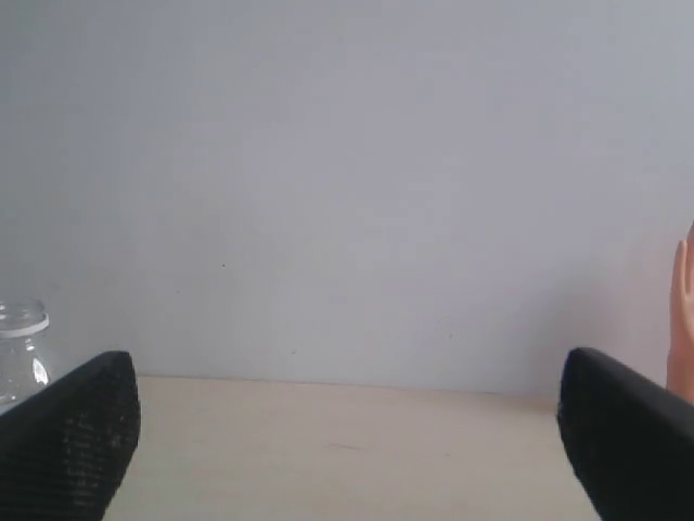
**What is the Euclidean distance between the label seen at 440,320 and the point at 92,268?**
Not in the image.

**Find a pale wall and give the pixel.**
347,163

